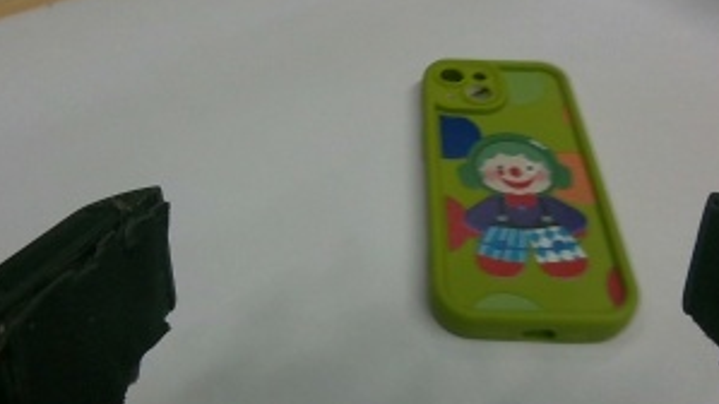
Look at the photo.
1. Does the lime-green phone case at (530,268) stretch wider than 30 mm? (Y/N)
Y
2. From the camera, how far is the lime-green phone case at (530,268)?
195 mm
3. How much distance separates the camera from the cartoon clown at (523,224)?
208 mm
